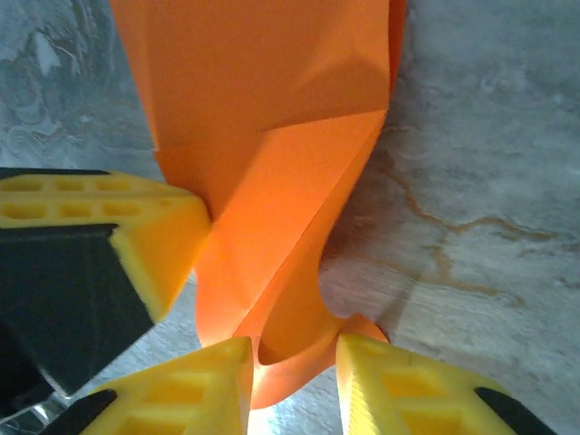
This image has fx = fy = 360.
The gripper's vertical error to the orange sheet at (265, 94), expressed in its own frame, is 0.061 metres up.
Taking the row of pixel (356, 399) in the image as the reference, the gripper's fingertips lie above it.
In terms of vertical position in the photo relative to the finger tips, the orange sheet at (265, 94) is further up.
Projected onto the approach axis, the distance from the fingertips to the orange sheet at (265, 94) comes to 0.034 metres.
